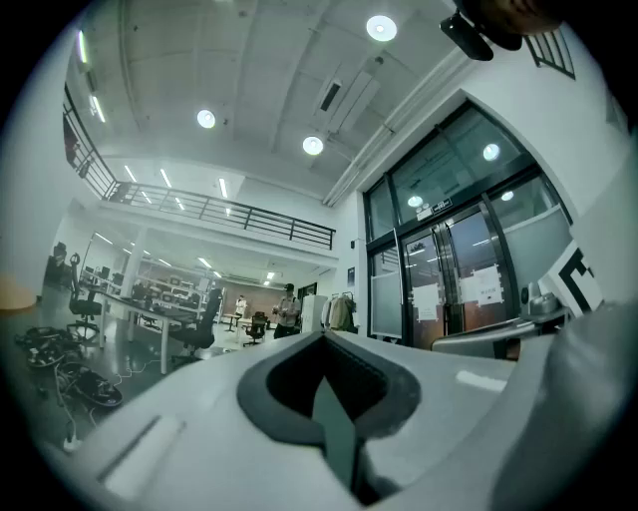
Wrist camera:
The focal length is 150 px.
**Estimate the distance from the camera to pixel column 364, row 320. (in meters) Tell me briefly.**
Looks like 2.84 m.

**Could you figure out which of pixel column 209, row 209 and pixel column 454, row 229 is farther away? Tell me briefly.**
Looks like pixel column 209, row 209.

**What's the distance from my viewpoint to pixel column 203, row 138 (meters)? Tell me briefly.**
3.29 m or so.

**Which of pixel column 375, row 215 and pixel column 382, row 285 is the camera farther from? Tell me briefly.**
Pixel column 375, row 215 lies farther out.

**Pixel column 319, row 270 is how far from the camera (meters)? Tell me briefly.**
Looks like 4.99 m.

**From pixel column 364, row 320, how far is pixel column 319, row 270 (meters)? Tell me briefly.**
I'd say 2.47 m.

